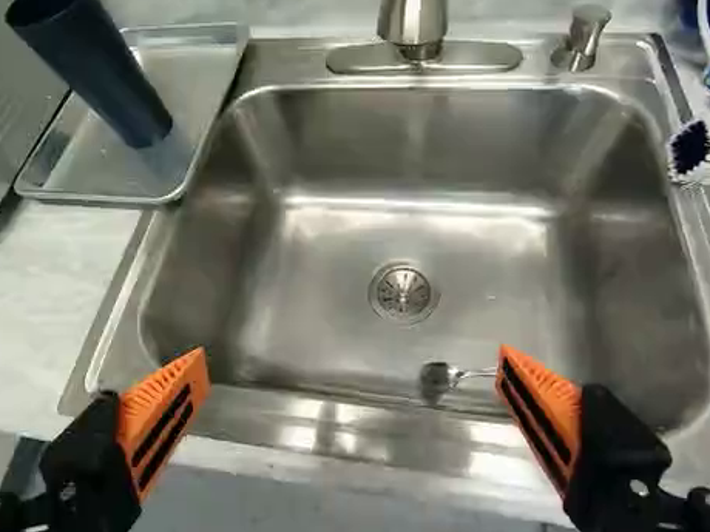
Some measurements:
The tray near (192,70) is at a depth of 547 mm.
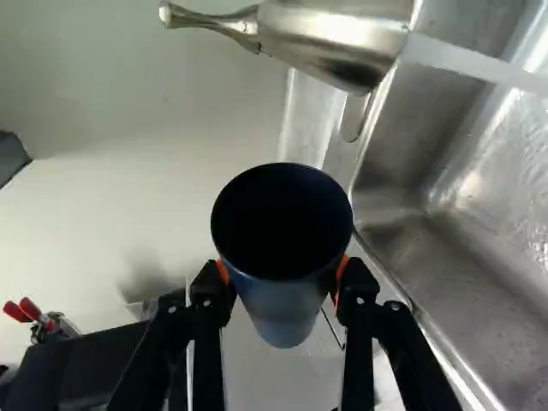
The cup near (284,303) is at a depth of 101 mm.
